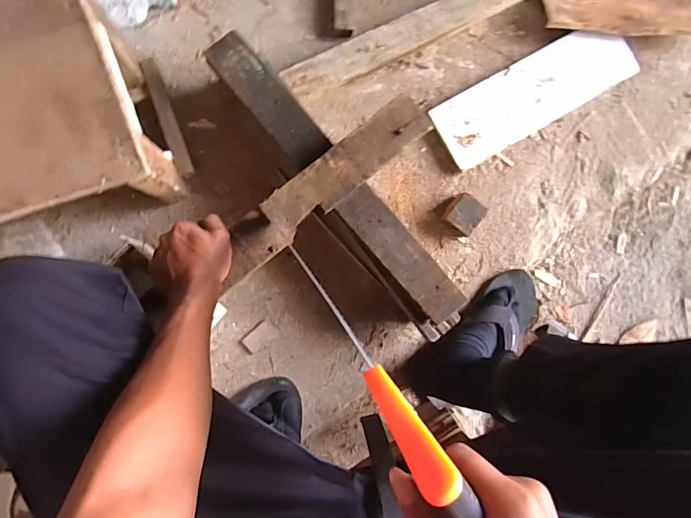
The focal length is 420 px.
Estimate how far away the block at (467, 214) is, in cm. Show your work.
Edges: (476, 198), (452, 228)
Real size: about 6.5 cm
Size in the image = sqrt((476 - 452)^2 + (228 - 198)^2) = 38 px
Depth = focal length * real size / size in the image = 420 * 6.5 / 38 = 71.8 cm
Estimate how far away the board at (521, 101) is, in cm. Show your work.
Edges: (444, 143), (626, 42)
Real size: about 37.2 cm
Size in the image = sqrt((626 - 444)^2 + (143 - 42)^2) = 208 px
Depth = focal length * real size / size in the image = 420 * 37.2 / 208 = 75.1 cm
